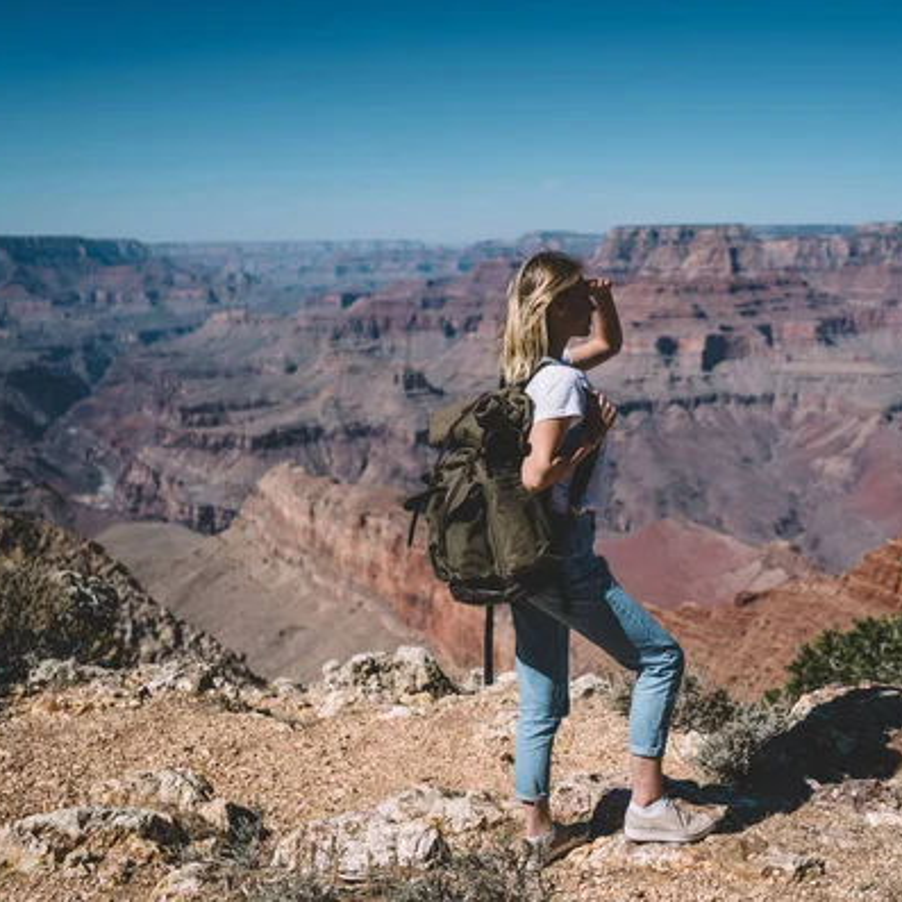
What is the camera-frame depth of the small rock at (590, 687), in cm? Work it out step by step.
Edges: (570, 693), (610, 684)
Physical size across the line of sight ≈ 33.1 cm
Apparent size = √((610 - 570)² + (693 - 684)²) = 41 px
Focal length ≈ 870 px
Depth = focal length × physical size / apparent size = 870 × 33.1 / 41 = 702.4 cm
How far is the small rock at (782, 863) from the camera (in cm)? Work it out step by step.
Edges: (749, 861), (825, 869)
Physical size across the line of sight ≈ 29.8 cm
Apparent size = √((825 - 749)² + (869 - 861)²) = 76 px
Depth = focal length × physical size / apparent size = 870 × 29.8 / 76 = 341.1 cm
